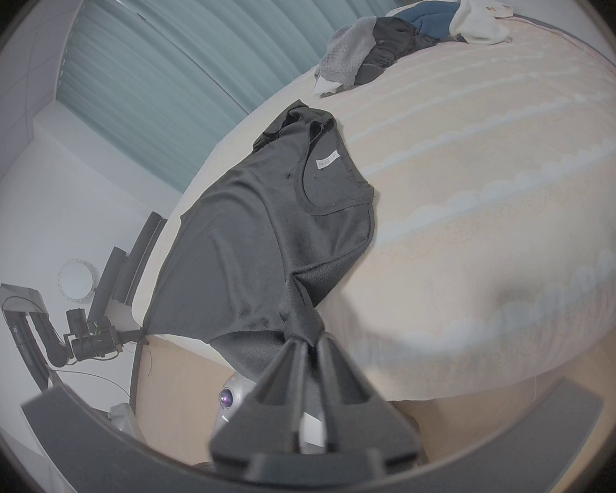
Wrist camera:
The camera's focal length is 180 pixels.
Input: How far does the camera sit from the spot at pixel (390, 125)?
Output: 0.177 m
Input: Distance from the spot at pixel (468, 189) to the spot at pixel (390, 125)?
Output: 0.131 m
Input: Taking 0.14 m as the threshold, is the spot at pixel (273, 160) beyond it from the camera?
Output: Yes
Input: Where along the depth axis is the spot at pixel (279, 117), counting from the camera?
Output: 0.351 m
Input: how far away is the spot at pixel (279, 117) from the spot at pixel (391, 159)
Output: 0.320 m
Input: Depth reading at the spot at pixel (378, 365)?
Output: 0.092 m
